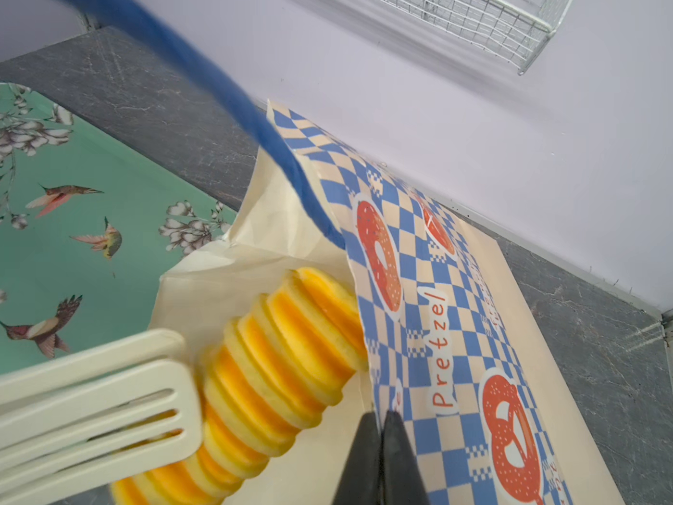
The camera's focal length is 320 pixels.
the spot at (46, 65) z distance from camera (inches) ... 22.6
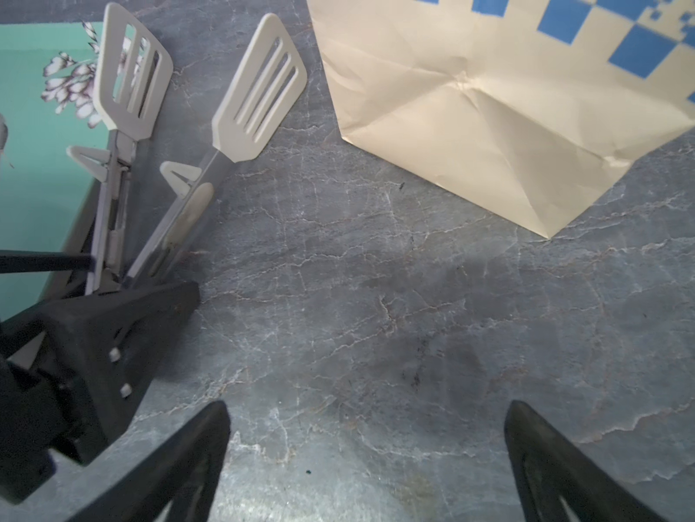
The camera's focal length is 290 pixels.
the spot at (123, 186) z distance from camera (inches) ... 8.9
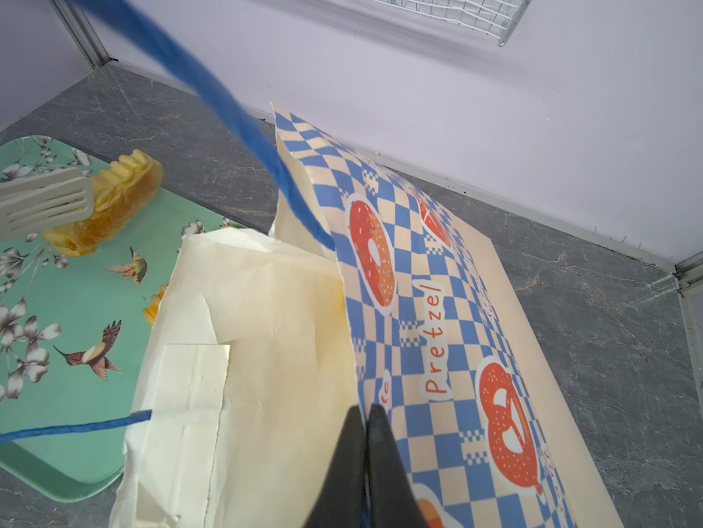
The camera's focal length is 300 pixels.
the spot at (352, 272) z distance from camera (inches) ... 4.5
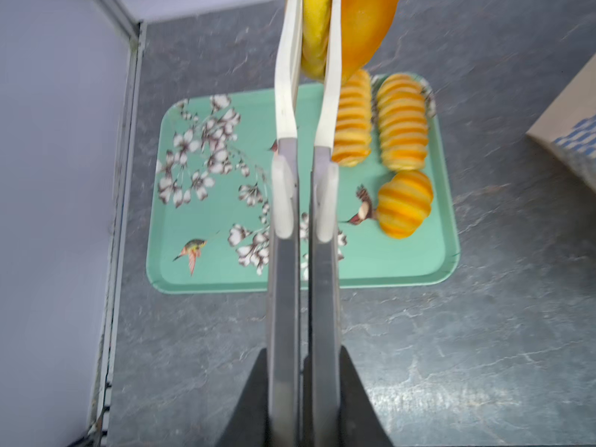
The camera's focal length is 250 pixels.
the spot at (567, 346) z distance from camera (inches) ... 12.2
